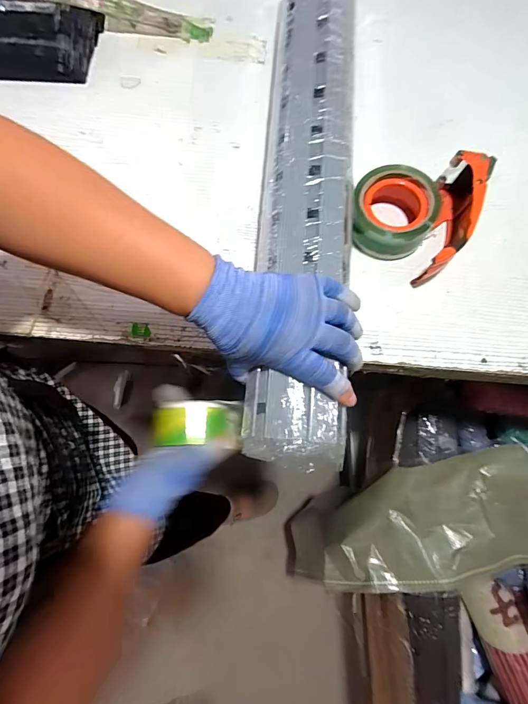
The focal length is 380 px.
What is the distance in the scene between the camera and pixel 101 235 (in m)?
0.289

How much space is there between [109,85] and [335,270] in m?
0.427

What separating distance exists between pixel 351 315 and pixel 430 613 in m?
0.597

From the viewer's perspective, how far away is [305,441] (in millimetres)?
332

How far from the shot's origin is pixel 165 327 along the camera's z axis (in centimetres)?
44.3

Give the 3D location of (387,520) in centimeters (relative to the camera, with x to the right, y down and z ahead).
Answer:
(20.1, 27.5, 62.5)

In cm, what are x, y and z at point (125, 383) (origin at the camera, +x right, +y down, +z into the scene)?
(-44.9, 10.2, 124.3)

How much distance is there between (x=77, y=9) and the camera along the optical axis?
0.522m

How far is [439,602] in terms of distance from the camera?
0.659 metres

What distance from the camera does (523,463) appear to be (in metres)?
0.623

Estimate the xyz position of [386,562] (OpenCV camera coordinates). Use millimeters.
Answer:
(195, 337, 612)

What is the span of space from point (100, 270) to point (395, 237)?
31.2 centimetres

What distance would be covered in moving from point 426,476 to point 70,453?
518 millimetres

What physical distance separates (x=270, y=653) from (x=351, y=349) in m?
1.263

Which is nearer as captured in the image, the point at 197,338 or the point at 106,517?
the point at 106,517

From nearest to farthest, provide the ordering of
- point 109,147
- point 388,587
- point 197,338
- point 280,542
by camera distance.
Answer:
point 197,338 → point 109,147 → point 388,587 → point 280,542

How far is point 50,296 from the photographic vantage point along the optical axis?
1.471 feet

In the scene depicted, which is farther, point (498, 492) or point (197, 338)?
point (498, 492)

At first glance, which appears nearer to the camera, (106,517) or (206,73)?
(106,517)

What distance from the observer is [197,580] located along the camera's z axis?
3.916 feet

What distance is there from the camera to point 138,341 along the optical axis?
0.440 meters

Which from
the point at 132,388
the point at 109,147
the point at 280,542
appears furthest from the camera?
the point at 132,388

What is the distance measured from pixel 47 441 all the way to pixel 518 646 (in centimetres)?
88.7
